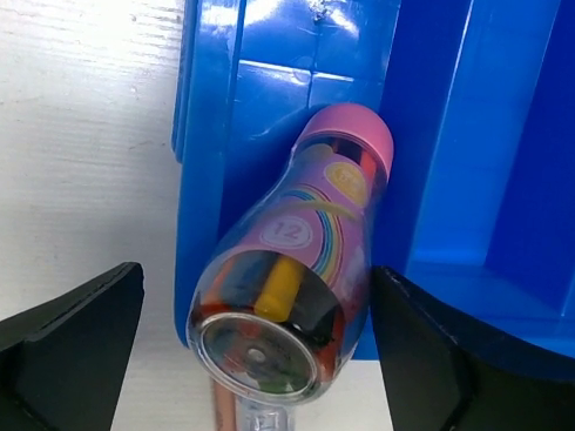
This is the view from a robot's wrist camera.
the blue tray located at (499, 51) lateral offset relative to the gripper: 12 centimeters right
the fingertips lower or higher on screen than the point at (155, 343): higher
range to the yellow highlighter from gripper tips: 5 centimeters
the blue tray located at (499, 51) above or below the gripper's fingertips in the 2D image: above
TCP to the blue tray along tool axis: 13 centimeters
